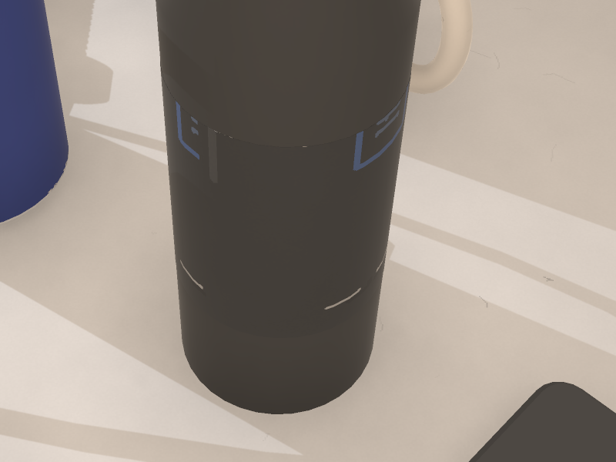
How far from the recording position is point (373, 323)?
35.6cm

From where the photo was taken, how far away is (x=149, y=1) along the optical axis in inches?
18.69

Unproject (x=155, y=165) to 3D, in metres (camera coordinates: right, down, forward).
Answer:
(-0.053, -0.023, 0.419)

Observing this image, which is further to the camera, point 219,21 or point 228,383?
point 228,383

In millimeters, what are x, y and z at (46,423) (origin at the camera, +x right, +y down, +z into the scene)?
(-77, 56, 353)

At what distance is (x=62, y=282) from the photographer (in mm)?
386

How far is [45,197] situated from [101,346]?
0.201 ft

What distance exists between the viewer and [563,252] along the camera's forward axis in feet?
1.317

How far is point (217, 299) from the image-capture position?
322 mm

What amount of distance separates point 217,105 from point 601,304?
17.6 cm

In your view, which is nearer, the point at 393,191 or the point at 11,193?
the point at 393,191

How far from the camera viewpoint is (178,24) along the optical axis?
25.7cm

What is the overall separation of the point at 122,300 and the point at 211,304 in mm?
65

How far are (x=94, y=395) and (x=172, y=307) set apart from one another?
0.039 m

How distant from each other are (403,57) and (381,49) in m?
0.013

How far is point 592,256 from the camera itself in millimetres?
401

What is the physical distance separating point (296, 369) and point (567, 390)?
0.264 feet

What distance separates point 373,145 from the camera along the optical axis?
281 mm

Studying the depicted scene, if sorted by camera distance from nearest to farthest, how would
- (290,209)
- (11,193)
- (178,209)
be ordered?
(290,209), (178,209), (11,193)

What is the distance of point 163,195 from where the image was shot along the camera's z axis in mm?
411

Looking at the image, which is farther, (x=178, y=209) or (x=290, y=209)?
(x=178, y=209)

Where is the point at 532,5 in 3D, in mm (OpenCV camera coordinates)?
(90, -90, 482)

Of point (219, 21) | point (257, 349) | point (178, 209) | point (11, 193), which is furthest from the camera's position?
point (11, 193)
